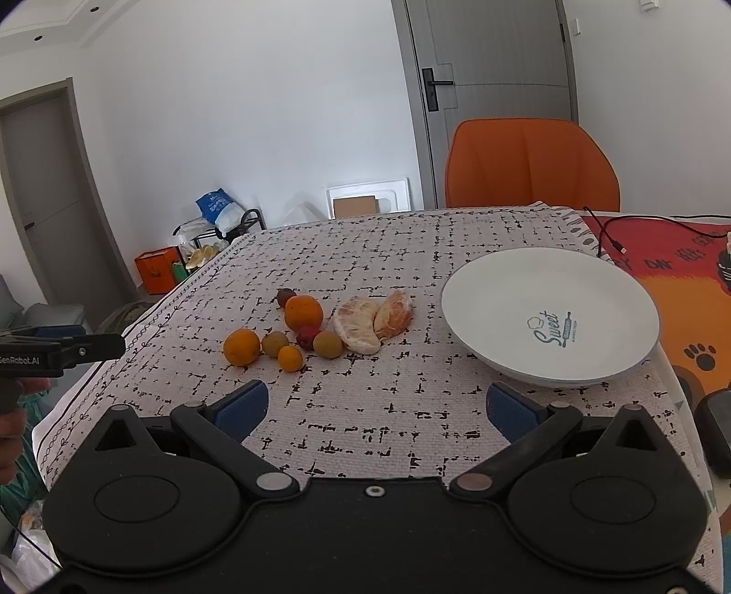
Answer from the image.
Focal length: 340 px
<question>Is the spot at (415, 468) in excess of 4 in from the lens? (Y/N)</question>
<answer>Y</answer>
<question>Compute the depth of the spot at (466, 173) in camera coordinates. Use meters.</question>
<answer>Approx. 0.750 m</answer>
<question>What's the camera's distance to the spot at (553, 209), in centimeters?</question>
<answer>Approx. 54.7 cm</answer>
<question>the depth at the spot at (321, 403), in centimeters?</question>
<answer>Approx. 26.8 cm</answer>
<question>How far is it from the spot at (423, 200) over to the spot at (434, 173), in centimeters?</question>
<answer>Approx. 16.5 cm</answer>
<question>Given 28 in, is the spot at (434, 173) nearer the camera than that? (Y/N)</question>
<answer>N</answer>
